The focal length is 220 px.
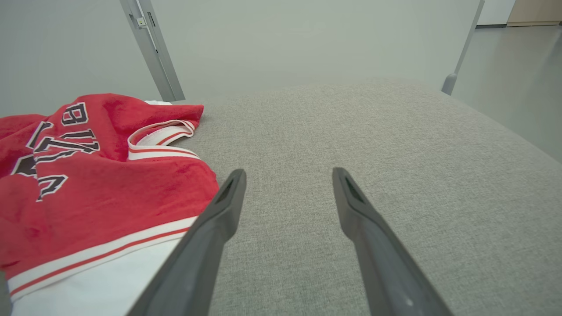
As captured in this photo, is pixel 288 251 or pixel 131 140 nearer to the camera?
pixel 288 251

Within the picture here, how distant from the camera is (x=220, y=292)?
0.489ft

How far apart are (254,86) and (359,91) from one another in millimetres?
419

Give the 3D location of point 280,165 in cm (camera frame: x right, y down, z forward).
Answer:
(0.0, 0.8, 23.6)

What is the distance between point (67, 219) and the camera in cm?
17.9

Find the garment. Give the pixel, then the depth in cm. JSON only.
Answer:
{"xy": [88, 175], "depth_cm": 19.7}

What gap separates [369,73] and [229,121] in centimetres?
60.8

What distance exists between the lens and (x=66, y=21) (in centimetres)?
54.7

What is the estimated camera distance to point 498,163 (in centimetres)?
22.5

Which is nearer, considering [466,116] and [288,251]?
[288,251]

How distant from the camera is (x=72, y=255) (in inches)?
6.36

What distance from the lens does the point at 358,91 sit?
386mm

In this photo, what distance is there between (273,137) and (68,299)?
0.768 feet

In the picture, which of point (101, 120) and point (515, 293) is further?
point (101, 120)

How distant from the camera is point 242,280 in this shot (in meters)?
0.154

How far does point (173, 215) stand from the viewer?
0.184m

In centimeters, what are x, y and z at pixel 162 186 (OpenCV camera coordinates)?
(-10.6, 2.6, 19.2)

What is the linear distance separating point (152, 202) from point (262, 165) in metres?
0.109
